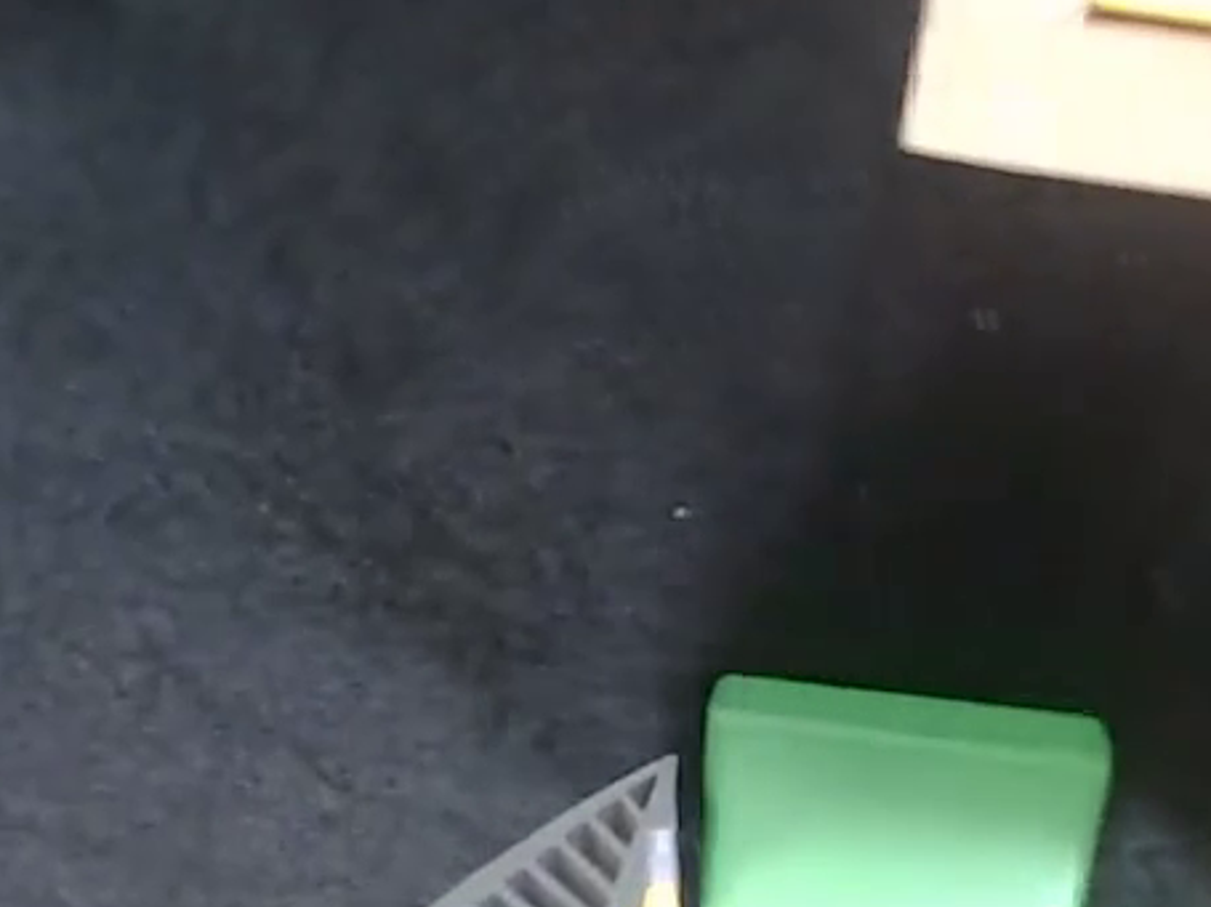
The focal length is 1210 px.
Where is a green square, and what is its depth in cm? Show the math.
Pixel: (900, 841)
Opposite edges: (706, 850), (1084, 894)
Size in the image = √((1084 - 706)² + (894 - 850)²) = 381 px
True size ≈ 3.2 cm
Distance = focal length × true size / size in the image = 1210 × 3.2 / 381 = 10.2 cm
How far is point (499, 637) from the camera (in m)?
0.112
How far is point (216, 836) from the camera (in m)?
0.128
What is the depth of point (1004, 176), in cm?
8.9
